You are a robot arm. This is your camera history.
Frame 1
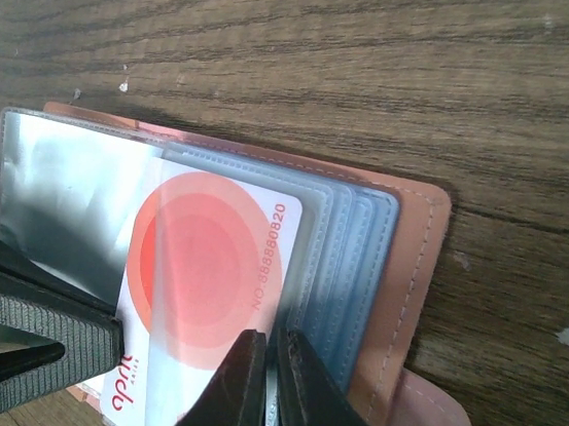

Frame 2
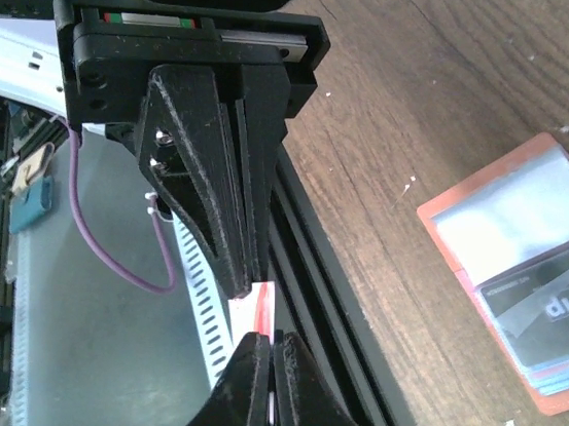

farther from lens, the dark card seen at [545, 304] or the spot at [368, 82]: The spot at [368, 82]
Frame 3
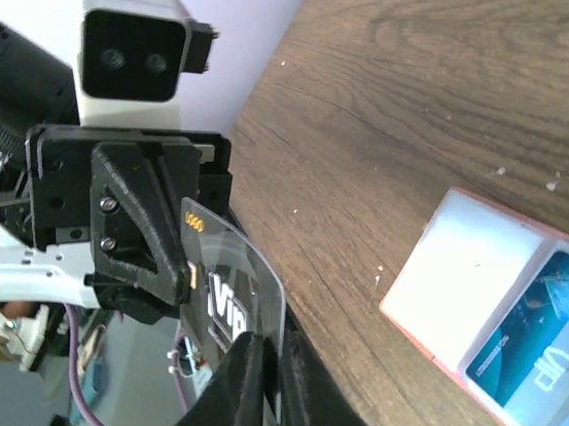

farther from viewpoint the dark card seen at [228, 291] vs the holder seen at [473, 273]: The holder
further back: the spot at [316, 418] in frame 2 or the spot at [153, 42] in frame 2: The spot at [153, 42] in frame 2
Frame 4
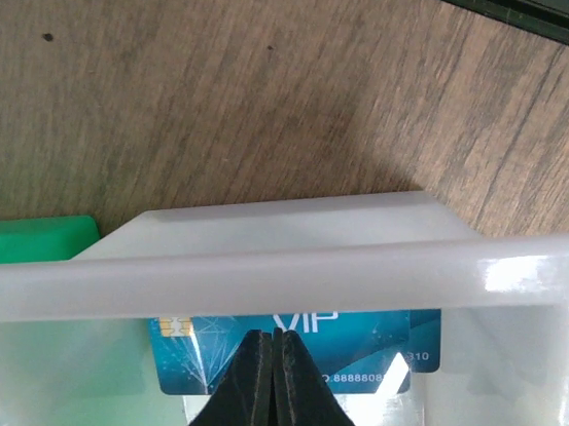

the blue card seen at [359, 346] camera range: 5.1 inches
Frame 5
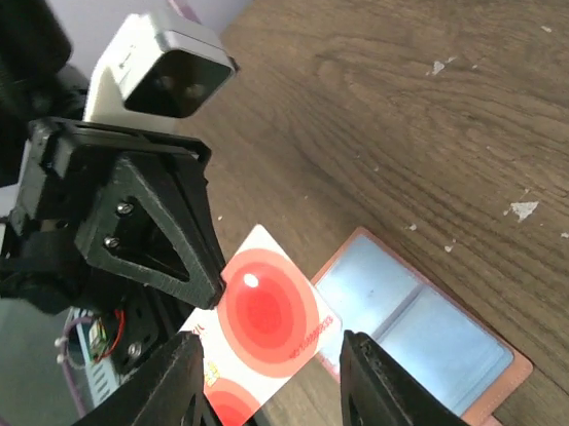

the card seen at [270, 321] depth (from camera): 6.5 inches
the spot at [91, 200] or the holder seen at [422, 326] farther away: The holder seen at [422, 326]
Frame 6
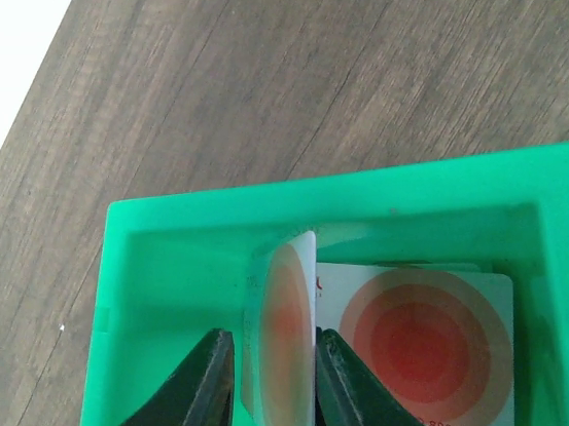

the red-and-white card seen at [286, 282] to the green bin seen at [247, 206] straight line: 0.9 inches
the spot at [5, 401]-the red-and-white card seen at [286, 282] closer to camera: The red-and-white card seen at [286, 282]
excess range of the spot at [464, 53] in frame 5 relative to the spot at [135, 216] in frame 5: 7.0 inches
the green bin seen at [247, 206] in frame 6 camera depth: 4.0 inches
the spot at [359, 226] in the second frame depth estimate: 14.2 inches
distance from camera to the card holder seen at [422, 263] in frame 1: 3.6 inches
